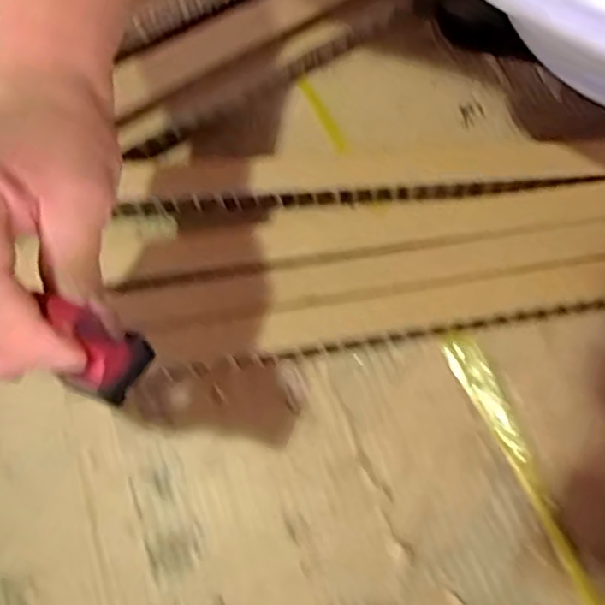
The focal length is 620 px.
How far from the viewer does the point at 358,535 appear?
36.3cm

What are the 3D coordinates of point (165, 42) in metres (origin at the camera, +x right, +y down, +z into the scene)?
(-0.090, -0.179, 0.431)

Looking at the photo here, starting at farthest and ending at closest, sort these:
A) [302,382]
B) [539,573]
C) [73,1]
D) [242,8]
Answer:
[242,8] → [302,382] → [539,573] → [73,1]

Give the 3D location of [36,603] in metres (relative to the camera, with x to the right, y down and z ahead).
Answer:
(-0.136, 0.157, 0.374)

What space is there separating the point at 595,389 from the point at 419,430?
0.112 m

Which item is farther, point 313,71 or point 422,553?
point 313,71

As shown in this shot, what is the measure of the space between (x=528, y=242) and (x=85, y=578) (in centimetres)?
32.0

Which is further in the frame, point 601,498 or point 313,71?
point 313,71

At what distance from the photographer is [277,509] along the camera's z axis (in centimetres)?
37.5

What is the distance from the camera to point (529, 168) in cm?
40.4

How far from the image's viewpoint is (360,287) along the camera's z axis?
0.387 meters

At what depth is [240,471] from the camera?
384 millimetres

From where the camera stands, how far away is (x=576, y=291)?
0.373 meters

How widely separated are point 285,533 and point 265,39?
33.1cm

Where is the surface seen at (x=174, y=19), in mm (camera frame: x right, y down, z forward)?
(-86, -198, 437)

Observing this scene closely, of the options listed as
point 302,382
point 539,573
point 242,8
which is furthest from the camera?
point 242,8

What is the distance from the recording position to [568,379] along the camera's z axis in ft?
1.224

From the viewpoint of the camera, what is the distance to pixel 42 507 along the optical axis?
395 millimetres

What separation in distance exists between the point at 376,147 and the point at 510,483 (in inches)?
9.34

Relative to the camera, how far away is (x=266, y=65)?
0.455 metres

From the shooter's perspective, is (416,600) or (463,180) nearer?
(416,600)

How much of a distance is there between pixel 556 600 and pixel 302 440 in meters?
0.164

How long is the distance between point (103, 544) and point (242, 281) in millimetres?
164
